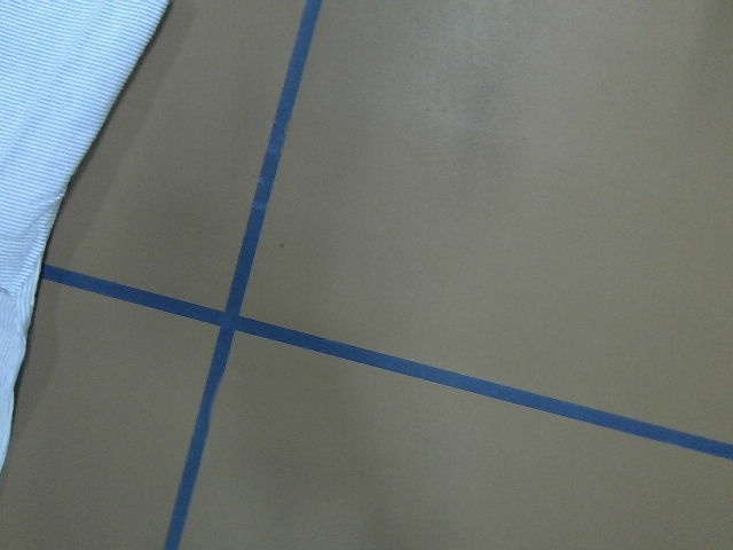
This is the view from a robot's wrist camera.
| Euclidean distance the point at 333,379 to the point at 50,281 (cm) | 20 |
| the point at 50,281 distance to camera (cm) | 35 |
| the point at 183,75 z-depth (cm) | 34 |
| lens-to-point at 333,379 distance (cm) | 35 |
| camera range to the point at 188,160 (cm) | 35 |
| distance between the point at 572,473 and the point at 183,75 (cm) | 37 |
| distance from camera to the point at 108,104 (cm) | 34 |
